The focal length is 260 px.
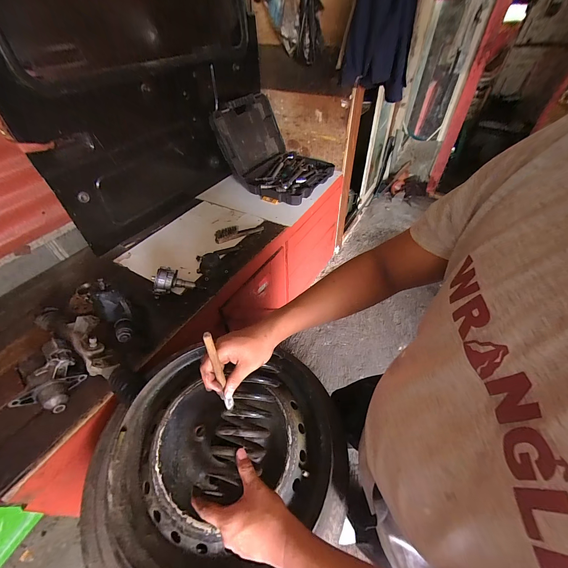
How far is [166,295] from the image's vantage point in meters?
0.861

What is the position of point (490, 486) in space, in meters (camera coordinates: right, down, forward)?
(0.151, 0.148, 0.190)

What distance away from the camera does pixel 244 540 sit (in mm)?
321

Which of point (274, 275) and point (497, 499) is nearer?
point (497, 499)

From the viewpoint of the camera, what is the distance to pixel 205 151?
123.9 centimetres

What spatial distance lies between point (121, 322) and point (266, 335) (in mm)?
503

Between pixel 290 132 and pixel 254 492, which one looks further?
pixel 290 132

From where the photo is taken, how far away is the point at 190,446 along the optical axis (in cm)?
47.9

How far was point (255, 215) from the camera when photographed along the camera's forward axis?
4.007ft

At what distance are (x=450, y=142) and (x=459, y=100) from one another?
312 millimetres

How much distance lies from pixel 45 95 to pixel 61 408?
0.851 m

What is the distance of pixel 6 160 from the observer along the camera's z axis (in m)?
0.717

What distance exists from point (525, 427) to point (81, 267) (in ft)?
4.020

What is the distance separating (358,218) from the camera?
86.84 inches

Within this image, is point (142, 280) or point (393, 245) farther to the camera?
point (142, 280)

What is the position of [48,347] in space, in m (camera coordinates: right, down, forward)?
(-0.596, 0.160, 0.656)

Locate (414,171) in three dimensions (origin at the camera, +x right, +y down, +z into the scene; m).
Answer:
(1.185, -1.021, 2.355)

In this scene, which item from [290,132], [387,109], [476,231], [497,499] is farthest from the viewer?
[387,109]

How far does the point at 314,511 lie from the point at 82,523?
46.1 cm

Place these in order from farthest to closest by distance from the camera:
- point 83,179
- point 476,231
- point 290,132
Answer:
1. point 290,132
2. point 83,179
3. point 476,231

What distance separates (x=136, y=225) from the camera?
1111 mm

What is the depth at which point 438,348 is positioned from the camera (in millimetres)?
260

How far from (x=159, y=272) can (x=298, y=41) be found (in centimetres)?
122.3
